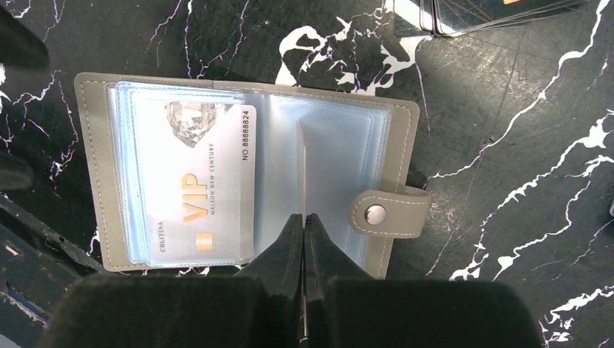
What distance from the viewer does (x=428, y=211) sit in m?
0.166

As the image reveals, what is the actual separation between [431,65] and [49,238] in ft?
0.973

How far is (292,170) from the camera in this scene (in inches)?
6.68

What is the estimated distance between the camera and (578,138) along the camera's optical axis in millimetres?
140

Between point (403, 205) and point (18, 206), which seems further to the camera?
point (18, 206)

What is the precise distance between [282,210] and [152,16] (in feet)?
0.397

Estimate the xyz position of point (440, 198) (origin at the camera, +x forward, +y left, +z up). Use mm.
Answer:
(162, -67, -12)

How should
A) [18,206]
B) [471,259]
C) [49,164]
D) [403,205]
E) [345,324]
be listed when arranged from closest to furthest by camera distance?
[345,324] < [403,205] < [471,259] < [49,164] < [18,206]

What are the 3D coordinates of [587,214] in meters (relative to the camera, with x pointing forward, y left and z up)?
(0.148, -0.130, -0.019)

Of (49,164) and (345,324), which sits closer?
(345,324)

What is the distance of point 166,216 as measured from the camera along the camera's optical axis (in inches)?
6.58

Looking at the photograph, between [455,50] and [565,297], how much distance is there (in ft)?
0.444

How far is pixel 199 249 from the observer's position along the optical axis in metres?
0.177

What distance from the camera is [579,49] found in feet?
0.426

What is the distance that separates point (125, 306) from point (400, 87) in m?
0.143

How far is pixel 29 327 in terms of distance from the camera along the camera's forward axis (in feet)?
0.933

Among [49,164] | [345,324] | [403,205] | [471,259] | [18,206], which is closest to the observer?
[345,324]

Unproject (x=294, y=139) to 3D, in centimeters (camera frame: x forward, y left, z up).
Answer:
(16.5, 0.6, 1.7)

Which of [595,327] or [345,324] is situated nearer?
[345,324]

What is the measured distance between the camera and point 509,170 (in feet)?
0.493

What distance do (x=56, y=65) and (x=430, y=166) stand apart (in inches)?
8.60

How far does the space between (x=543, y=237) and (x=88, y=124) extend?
0.221m

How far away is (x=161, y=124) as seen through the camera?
15.1 cm
